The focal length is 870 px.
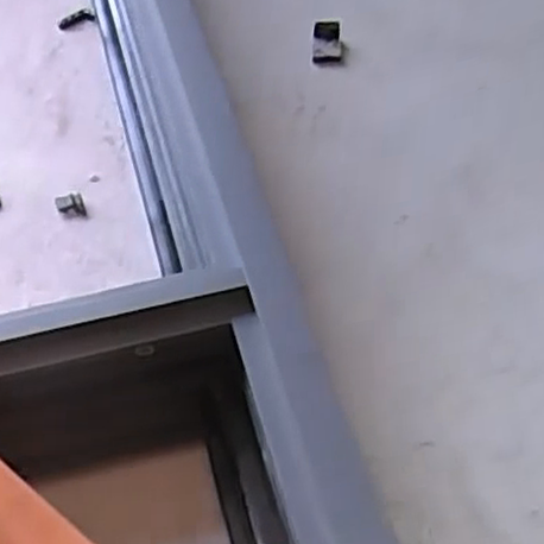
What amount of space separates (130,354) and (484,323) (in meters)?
0.203

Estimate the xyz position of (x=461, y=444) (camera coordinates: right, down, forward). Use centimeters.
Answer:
(9.6, 8.8, 45.2)

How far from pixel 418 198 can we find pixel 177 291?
20.2 cm

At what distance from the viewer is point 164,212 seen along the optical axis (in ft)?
1.775

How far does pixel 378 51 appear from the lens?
65.3cm

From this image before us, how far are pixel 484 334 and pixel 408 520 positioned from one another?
0.401ft

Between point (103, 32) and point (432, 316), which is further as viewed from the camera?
point (103, 32)

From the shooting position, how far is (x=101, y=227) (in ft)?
1.800

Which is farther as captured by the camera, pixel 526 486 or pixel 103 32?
pixel 103 32

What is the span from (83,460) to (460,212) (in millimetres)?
276

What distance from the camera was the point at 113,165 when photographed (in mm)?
584

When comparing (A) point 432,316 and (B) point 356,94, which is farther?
(B) point 356,94

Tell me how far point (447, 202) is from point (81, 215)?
0.233 metres

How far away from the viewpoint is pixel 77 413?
43.0 cm

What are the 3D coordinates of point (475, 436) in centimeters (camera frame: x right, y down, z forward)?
(10.5, 8.5, 45.7)

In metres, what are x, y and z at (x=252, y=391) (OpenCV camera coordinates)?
(-0.009, 0.057, 0.412)

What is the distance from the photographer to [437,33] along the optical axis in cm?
66.5

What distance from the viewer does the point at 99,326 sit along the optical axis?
406 millimetres

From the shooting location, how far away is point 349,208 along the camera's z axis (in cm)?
55.0

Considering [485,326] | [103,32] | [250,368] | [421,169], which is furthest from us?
[103,32]

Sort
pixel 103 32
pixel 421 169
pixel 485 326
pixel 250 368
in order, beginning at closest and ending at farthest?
1. pixel 250 368
2. pixel 485 326
3. pixel 421 169
4. pixel 103 32

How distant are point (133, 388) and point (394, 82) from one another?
0.318 metres

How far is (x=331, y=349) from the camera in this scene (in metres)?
0.492
